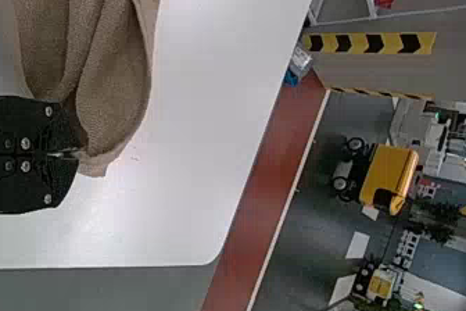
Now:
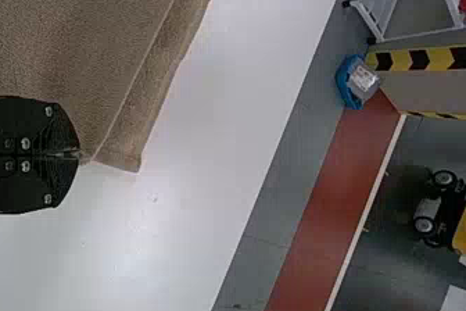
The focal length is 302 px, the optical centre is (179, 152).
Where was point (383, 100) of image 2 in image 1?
[314, 78]
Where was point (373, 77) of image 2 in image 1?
[308, 57]
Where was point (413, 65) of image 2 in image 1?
[339, 48]
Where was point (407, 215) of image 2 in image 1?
[327, 177]
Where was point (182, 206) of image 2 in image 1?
[207, 169]
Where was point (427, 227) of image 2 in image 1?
[342, 185]
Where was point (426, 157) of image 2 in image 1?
[343, 127]
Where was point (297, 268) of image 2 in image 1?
[243, 227]
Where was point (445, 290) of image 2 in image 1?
[352, 236]
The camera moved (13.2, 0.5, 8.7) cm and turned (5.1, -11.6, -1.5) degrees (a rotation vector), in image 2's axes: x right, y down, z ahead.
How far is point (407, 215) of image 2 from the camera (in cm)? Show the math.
In image 1: (327, 177)
Lens distortion: small
Without the rotation = (327, 177) rotated by (-5.1, 11.6, 1.5) degrees = (414, 215)
Shift in x = 414 - 407 = 7 px, too small to triangulate
Depth: about 307.7 cm
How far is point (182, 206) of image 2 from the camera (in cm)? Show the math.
In image 1: (207, 169)
Lens distortion: small
Without the rotation = (207, 169) rotated by (-5.1, 11.6, 1.5) degrees = (270, 199)
Shift in x = 270 - 182 = 88 px
Pixels from centre = 270 - 179 = 91 px
Depth = (focal length * move right - pixels from centre * move ahead) / shift = (302 * 13.2 - 91 * 8.7) / 88 = (3986.4 - 791.7) / 88 = 3194.7 / 88 = 36.3 cm
